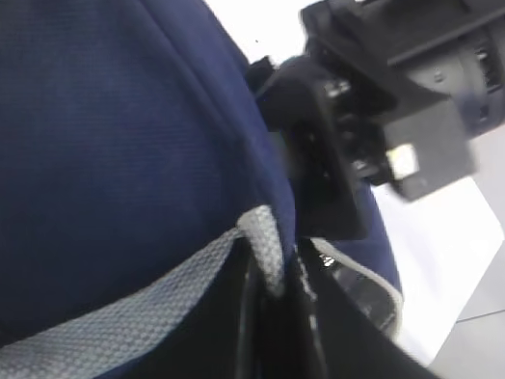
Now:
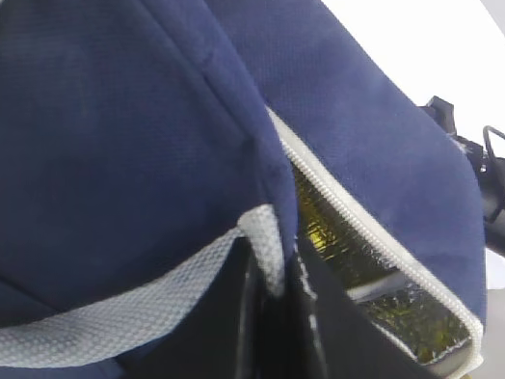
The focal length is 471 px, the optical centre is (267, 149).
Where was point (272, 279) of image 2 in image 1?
moved
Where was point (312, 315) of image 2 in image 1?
on the gripper
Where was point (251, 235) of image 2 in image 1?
moved
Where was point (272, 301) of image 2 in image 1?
on the gripper
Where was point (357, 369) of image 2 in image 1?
on the gripper
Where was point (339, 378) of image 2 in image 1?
on the gripper
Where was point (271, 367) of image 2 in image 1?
on the gripper
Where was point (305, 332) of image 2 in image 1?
on the gripper
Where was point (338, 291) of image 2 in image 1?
on the gripper
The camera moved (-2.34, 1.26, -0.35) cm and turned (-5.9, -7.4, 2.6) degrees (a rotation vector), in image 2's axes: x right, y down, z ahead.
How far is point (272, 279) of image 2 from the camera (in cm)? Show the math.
Same point in image 1: it moved, so can't triangulate
Estimated depth ≈ 10.2 cm
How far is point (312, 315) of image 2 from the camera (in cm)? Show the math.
Same point in image 1: it moves with the camera, so can't triangulate
Estimated depth ≈ 8.1 cm
